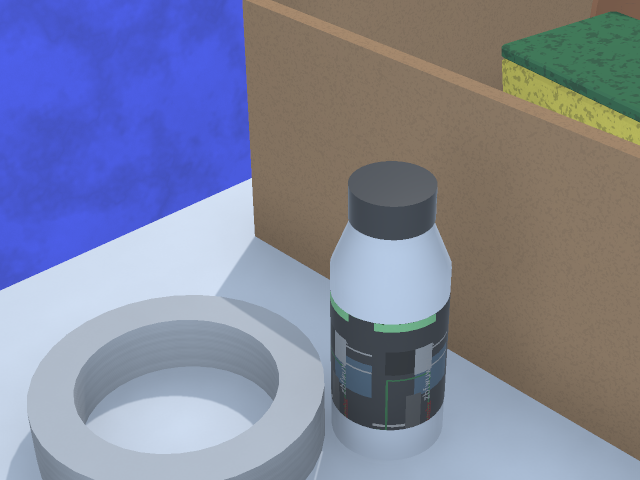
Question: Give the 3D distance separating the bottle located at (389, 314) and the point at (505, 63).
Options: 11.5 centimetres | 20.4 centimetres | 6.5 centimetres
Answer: 20.4 centimetres

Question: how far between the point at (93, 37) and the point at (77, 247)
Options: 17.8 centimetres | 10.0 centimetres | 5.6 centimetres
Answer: 17.8 centimetres

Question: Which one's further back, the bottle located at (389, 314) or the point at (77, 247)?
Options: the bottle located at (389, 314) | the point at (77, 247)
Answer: the point at (77, 247)

